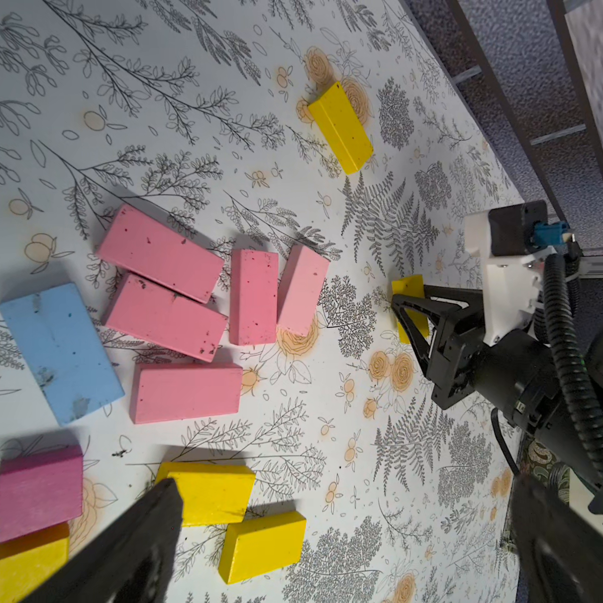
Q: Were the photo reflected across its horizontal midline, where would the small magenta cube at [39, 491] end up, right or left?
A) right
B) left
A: B
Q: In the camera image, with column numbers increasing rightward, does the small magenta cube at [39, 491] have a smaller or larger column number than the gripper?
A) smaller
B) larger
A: A
